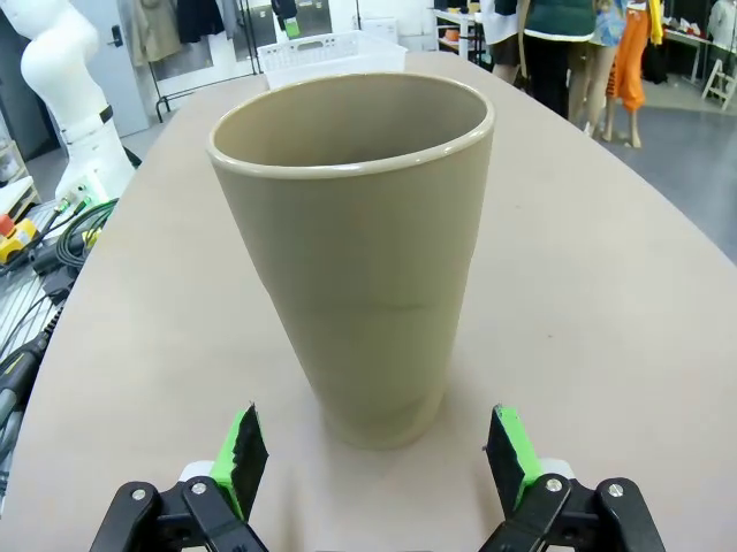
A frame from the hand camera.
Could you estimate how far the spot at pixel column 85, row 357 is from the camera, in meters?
approximately 0.261m
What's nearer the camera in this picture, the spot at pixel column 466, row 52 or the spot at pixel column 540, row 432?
the spot at pixel column 540, row 432
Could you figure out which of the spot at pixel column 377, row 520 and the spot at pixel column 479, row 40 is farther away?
the spot at pixel column 479, row 40
